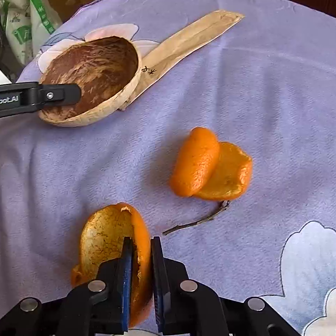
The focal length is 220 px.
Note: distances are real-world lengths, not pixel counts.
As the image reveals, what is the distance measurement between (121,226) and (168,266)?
0.04m

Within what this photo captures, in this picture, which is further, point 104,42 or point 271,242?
point 104,42

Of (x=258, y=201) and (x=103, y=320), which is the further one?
(x=258, y=201)

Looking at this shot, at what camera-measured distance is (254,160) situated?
14.2cm

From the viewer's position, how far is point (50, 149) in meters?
0.17

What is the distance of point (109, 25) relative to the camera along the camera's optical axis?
0.25 m

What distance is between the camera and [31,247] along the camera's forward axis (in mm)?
133

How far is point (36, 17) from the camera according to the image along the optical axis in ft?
2.01

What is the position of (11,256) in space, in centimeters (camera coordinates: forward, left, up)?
(13.1, 12.6, -7.0)

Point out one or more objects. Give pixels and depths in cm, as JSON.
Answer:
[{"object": "bowl", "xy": [94, 77], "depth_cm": 18.9}, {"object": "thin twig", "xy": [194, 223], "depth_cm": 12.9}, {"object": "brown paper sleeve", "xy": [190, 37], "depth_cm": 20.6}]

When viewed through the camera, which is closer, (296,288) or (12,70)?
(296,288)

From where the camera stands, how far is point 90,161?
158 millimetres

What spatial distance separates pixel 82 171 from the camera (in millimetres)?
155

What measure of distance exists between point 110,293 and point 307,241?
0.12 meters

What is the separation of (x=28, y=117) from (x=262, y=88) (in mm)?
232

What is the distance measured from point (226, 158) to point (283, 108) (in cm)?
8.3

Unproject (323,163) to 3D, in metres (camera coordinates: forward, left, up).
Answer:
(0.134, -0.118, 0.007)

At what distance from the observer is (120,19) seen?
26.0 cm
